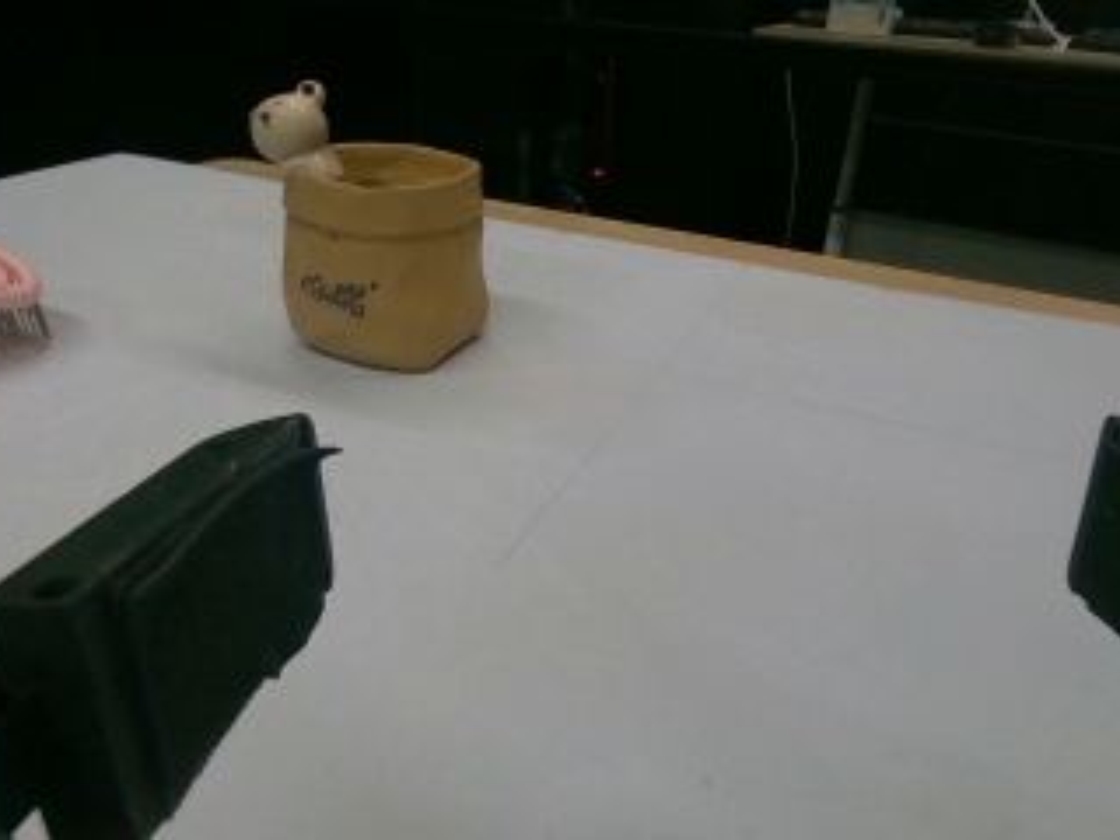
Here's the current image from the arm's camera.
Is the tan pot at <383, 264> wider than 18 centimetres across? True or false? false
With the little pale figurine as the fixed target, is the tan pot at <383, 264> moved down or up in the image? up
